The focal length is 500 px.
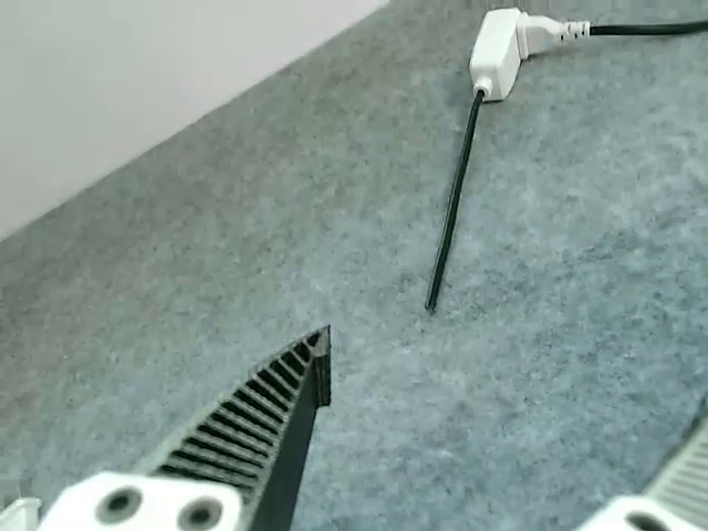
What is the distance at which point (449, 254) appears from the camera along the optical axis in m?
0.248

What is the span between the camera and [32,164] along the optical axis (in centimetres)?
44.7

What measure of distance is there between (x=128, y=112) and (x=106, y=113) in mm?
18

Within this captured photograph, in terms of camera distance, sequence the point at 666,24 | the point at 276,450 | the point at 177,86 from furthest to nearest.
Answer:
the point at 177,86, the point at 666,24, the point at 276,450

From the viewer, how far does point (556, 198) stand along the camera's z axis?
0.784ft

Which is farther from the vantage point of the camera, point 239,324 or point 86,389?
point 86,389

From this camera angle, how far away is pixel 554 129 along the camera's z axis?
0.862 ft

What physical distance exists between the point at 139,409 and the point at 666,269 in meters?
0.272

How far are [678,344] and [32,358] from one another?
1.291 feet

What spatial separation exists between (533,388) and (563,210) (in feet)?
0.283

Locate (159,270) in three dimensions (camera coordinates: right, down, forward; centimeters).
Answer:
(-13.4, 0.4, 34.8)

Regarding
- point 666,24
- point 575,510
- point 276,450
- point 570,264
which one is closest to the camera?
point 276,450

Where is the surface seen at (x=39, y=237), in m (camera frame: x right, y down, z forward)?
(-0.287, -0.025, 0.459)

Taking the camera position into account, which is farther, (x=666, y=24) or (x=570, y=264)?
(x=666, y=24)

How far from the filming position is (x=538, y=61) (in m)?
0.296

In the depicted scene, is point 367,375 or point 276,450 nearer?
point 276,450

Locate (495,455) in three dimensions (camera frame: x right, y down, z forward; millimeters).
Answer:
(54, 73, 192)

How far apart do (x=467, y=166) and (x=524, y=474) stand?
16.0cm

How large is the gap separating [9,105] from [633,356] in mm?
472

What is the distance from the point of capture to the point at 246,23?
1.311 feet

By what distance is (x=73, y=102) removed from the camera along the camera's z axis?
41.6 cm

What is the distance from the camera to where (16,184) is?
45.7cm

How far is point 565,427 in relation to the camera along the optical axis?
186 millimetres
